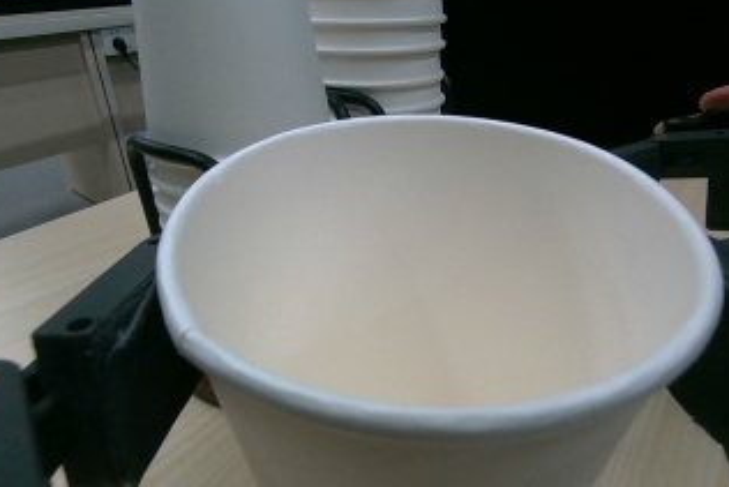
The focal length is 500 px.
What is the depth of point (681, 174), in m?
0.234
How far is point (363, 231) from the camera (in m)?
0.108
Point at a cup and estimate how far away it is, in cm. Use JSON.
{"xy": [437, 303], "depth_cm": 11.5}
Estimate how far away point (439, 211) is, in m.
0.107
